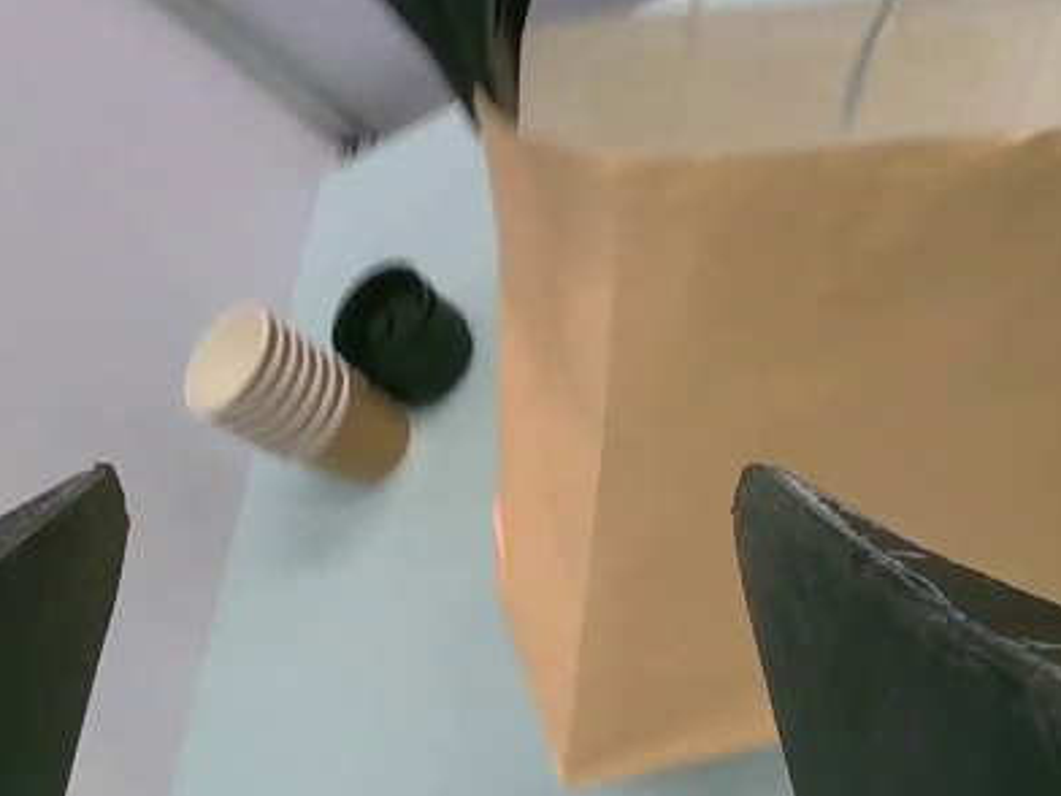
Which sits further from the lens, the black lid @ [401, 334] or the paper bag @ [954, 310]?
The black lid.
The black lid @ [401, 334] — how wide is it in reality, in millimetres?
Roughly 112 mm.
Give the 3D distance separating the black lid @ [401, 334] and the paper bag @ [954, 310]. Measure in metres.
Roughly 0.525 m.
